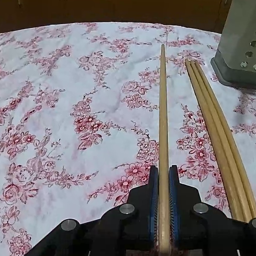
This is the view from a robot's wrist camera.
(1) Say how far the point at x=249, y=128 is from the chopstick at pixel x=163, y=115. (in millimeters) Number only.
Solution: 87
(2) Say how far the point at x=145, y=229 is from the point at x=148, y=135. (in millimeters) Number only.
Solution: 93
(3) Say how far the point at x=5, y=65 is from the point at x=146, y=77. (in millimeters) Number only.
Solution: 211
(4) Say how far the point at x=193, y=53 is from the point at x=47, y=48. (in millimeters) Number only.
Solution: 214
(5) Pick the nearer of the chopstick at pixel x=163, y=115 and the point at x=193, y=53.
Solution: chopstick at pixel x=163, y=115
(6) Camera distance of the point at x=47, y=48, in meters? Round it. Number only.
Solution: 0.25
